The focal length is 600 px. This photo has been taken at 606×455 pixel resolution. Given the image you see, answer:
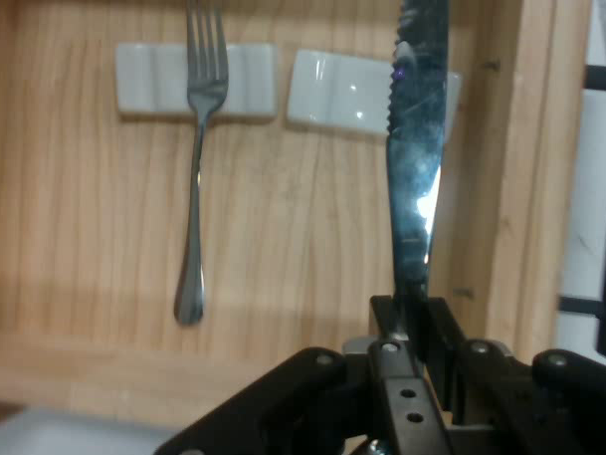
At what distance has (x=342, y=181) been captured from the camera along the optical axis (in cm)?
39.6

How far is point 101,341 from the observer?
42.0cm

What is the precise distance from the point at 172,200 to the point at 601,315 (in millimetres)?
289

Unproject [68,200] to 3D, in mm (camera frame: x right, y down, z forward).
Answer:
(-162, -19, 421)

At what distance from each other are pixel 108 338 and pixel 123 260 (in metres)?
0.054

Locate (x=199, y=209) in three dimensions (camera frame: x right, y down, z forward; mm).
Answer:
(-70, -12, 410)

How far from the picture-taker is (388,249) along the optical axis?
0.391 m

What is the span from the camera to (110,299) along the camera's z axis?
0.419 m

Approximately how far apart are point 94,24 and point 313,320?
0.818 feet

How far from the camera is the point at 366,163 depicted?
1.288ft

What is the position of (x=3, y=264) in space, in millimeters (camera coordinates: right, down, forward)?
(-209, 26, 427)

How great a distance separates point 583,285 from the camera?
0.387m

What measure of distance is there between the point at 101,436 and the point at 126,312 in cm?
9.1

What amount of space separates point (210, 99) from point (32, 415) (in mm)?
259

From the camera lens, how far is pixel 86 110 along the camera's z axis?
0.416 m

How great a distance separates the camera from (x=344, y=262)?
396 mm

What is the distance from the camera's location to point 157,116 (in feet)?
1.348

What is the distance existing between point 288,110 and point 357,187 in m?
0.068
